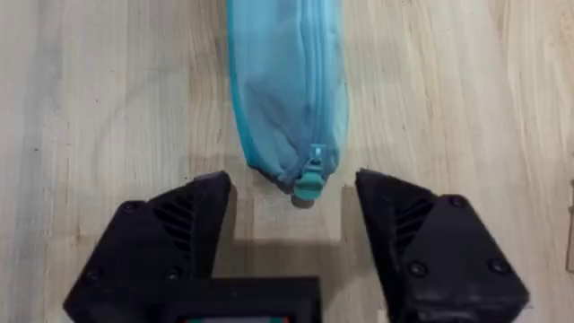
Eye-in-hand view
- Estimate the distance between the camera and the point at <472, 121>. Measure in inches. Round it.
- 11 inches
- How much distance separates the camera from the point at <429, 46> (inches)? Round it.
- 11 inches
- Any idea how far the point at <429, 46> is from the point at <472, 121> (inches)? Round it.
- 3 inches
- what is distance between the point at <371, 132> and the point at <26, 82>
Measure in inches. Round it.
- 10 inches
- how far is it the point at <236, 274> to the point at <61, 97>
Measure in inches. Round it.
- 7 inches
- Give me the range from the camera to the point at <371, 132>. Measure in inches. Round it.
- 10 inches
